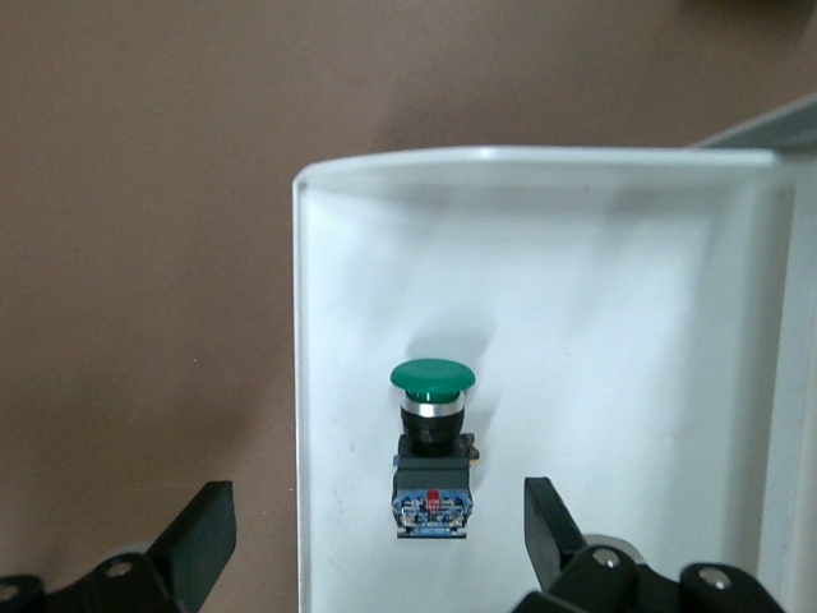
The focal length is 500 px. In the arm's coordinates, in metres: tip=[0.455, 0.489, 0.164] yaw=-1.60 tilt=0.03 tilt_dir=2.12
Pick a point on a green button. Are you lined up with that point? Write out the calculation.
Green button: at (433, 447)
Where the gripper would land: (392, 406)
Offset right in the image: about 0.019 m
Offset up in the image: about -0.009 m
Image right, in the arm's axes = (cos(yaw), sin(yaw)) = (cos(-1.60), sin(-1.60)) = (-0.029, -1.000)
Image up, in the arm's axes = (-sin(yaw), cos(yaw)) = (1.000, -0.029)
Move = offset right * image right + offset up * image up = 0.019 * (-0.029, -1.000) + (-0.009) * (1.000, -0.029) = (-0.010, -0.019) m
New position = tip + move = (0.455, 0.489) + (-0.010, -0.019) = (0.445, 0.470) m
Length of the move = sqrt((-0.010)^2 + (-0.019)^2) = 0.021 m
Lined up (within 0.02 m)? 0.021 >= 0.02, so no
